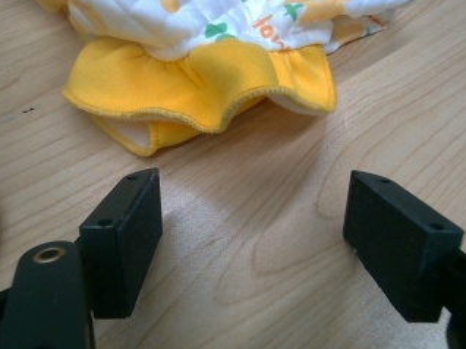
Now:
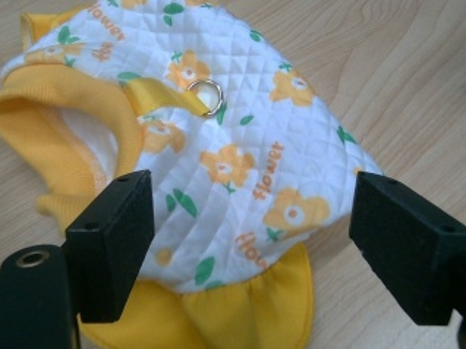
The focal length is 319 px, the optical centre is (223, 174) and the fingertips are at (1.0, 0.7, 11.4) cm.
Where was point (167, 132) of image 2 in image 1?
out of view
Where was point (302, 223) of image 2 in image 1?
[323, 1]
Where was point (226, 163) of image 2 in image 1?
out of view
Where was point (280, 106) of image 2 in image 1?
out of view
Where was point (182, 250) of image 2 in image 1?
[191, 6]
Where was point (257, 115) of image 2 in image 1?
out of view
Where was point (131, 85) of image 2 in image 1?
out of view
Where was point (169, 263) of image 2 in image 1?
[176, 11]
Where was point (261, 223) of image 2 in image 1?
[279, 4]
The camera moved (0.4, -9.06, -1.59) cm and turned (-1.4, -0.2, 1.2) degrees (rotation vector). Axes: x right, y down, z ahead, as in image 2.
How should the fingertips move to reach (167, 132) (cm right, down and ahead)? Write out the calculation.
Same point in image 1: out of view, so can't triangulate
Depth by eye ≈ 14.1 cm
Right of the camera = (x - centre x) × depth / focal length = (167 - 223) × 14.1 / 319 = -2.5 cm
Down from the camera = (y - centre y) × depth / focal length = (132 - 174) × 14.1 / 319 = -1.9 cm
From the fingertips = (right, down, depth) - fingertips = (-2.5, -1.9, 14.1) - (1.0, 0.7, 11.4) = (-3.5, -2.6, 2.7) cm
If I closed now, would that point be between the fingertips? no
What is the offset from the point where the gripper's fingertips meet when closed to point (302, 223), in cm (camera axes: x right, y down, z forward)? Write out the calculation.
Same point in image 1: (323, 1)
Lens distortion: small
Without the rotation = (323, 1) rotated by (1.4, 0.2, -1.2) degrees = (322, -12)
Disparity in y = -12 - 223 = -235 px
Pixels from centre = -12 - 174 = -186 px
Depth = (focal length × move down - pixels from centre × move ahead) / disparity = (319 × (-9.06) - (-186) × (-1.59)) / (-235) = (-2890.14 - 295.74) / (-235) = -3185.88 / (-235) = 13.6 cm
Right of the camera = (x - centre x) × depth / focal length = (302 - 223) × 13.6 / 319 = 3.4 cm
Down from the camera = (y - centre y) × depth / focal length = (223 - 174) × 13.6 / 319 = 2.1 cm
From the fingertips = (right, down, depth) - fingertips = (3.4, 2.1, 13.6) - (1.0, 0.7, 11.4) = (2.4, 1.4, 2.2) cm
If I closed now, would that point be between the fingertips? no
